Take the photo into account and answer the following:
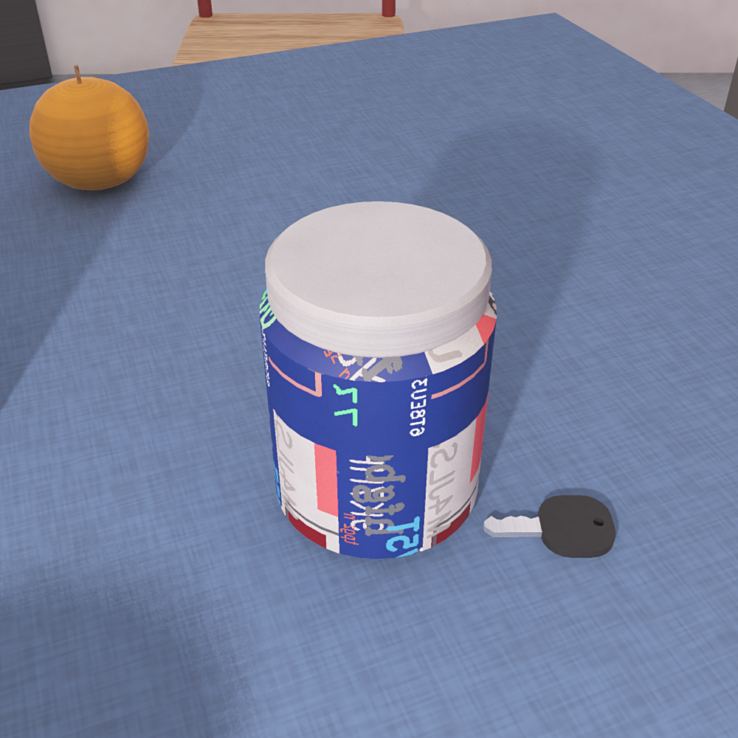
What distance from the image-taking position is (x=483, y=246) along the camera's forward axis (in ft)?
0.944

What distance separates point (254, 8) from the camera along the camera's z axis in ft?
8.877

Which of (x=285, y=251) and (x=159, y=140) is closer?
(x=285, y=251)

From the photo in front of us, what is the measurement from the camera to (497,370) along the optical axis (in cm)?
40.9

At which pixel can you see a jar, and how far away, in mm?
[377,375], 267 mm

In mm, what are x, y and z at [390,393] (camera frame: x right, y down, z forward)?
(6, 7, 270)

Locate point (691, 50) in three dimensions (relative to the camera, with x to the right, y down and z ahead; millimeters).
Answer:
(1003, -990, 2794)

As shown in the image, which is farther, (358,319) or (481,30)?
(481,30)

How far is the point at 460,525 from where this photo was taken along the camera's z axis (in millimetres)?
329

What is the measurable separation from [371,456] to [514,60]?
51.0cm

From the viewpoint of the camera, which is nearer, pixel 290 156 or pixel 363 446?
pixel 363 446

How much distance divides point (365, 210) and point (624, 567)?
157 mm

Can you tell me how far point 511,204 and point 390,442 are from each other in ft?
0.932

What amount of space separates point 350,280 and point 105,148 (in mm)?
289

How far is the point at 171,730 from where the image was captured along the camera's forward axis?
275 mm

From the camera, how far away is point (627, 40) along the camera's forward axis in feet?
9.096

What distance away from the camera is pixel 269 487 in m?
0.354

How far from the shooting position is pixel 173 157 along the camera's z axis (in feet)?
1.887
